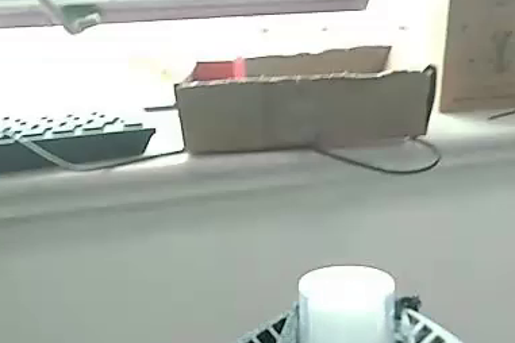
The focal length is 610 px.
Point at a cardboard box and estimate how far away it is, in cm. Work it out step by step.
Location: (337, 97)
Endpoints: (179, 114), (431, 89)
Span in pixels = sqrt((431 - 179)^2 + (114 - 89)^2) = 253 px
Physical span ≈ 17.7 cm
Distance = focal length * physical span / span in pixels = 610 * 17.7 / 253 = 42.7 cm
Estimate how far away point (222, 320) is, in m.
0.528
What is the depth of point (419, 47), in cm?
57.2
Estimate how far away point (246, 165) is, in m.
0.448
